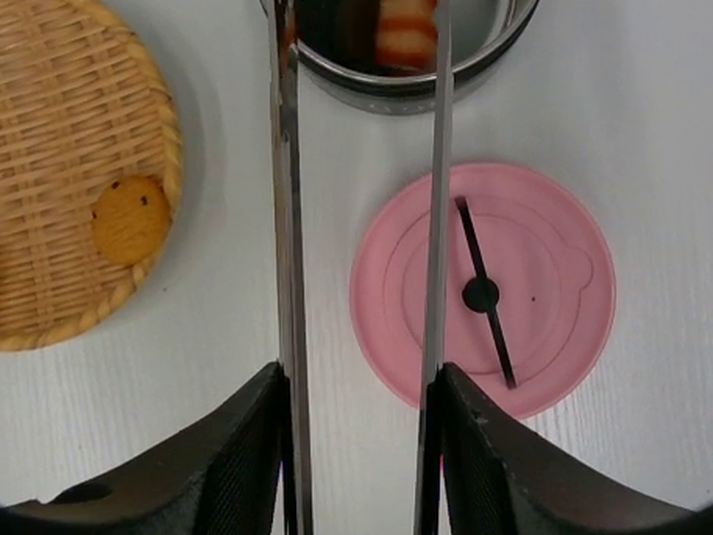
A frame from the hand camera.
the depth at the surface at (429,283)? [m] 0.282 m
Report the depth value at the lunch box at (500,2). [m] 0.285 m
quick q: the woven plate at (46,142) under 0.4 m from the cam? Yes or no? yes
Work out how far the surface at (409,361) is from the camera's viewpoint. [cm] 28.1 cm
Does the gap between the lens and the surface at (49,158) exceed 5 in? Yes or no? yes
